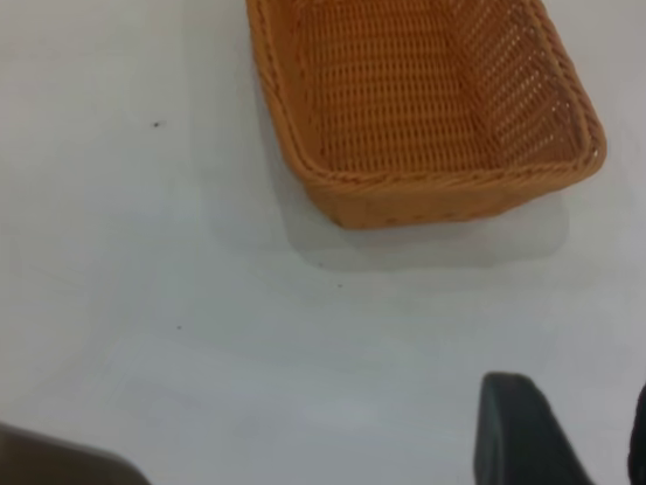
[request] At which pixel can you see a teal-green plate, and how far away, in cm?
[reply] There isn't a teal-green plate in this view.
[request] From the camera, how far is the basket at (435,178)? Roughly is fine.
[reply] 40 cm
